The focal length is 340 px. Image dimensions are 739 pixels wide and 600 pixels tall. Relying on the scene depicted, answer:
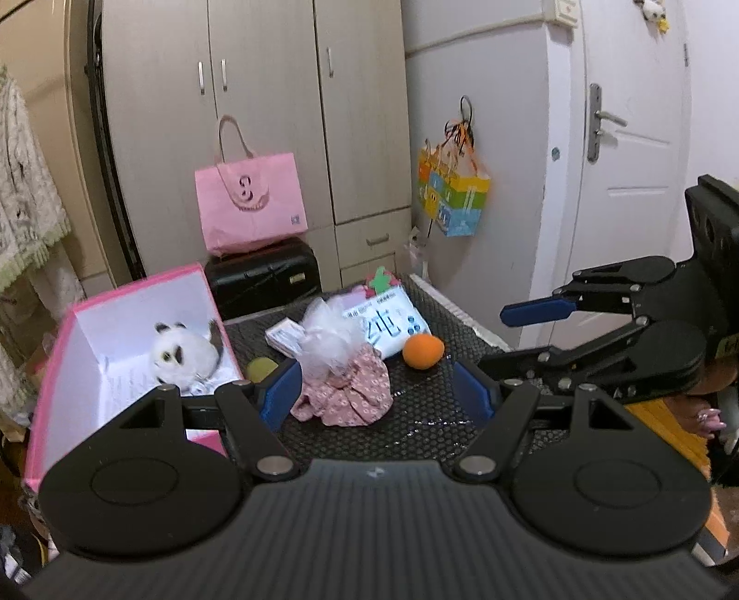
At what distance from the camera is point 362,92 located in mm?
1087

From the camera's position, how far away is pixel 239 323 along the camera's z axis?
19.17 inches

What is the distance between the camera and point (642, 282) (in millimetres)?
176

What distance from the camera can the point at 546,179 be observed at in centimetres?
75.5

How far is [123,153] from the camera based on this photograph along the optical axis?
2.583ft

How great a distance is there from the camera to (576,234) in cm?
87.3

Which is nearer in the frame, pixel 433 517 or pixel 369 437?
pixel 433 517

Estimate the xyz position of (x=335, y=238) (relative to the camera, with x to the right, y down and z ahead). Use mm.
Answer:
(-142, -179, 1292)

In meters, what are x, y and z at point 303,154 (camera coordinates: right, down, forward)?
(-0.235, -0.442, 1.091)

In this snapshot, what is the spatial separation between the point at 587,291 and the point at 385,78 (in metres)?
1.179

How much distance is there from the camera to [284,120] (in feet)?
3.302

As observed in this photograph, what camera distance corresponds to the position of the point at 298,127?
1.038 metres

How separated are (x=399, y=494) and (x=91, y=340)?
0.495 metres

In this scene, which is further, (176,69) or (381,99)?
(381,99)

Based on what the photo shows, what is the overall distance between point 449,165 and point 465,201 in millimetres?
113

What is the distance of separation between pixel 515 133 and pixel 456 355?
0.684 m

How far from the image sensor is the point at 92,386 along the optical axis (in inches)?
12.49

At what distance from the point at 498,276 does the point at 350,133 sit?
2.305 feet

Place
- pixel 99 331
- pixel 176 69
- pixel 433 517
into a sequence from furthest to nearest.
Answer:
1. pixel 176 69
2. pixel 99 331
3. pixel 433 517

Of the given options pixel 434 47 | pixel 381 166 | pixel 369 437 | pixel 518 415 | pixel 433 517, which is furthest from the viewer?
pixel 381 166

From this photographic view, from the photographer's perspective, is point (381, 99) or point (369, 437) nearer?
point (369, 437)

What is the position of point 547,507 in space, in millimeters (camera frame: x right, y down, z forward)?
(30, 39, 45)

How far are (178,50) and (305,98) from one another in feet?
1.518
